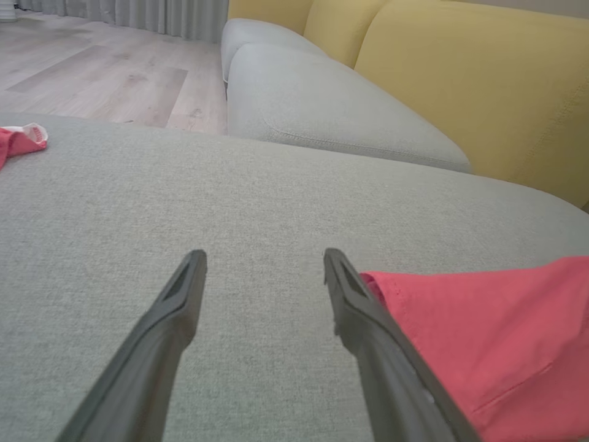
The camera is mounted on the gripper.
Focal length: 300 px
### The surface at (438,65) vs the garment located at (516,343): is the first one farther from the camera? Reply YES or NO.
YES

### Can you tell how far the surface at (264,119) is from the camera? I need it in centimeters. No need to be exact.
65 centimeters

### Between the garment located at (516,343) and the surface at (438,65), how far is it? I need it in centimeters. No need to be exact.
101 centimeters

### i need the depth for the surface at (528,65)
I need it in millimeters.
716 millimeters

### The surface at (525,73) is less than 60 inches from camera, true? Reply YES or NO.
YES

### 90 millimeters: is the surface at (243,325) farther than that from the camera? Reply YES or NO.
YES

